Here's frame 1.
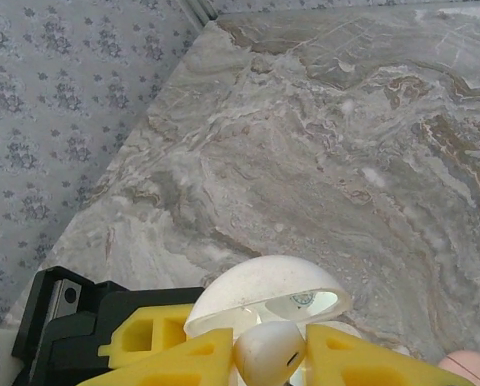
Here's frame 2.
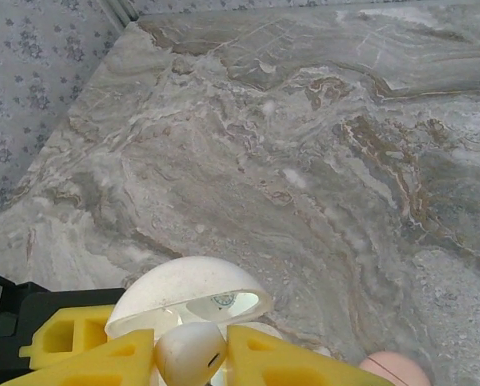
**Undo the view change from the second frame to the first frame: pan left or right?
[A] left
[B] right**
B

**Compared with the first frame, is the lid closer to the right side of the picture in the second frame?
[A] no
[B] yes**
A

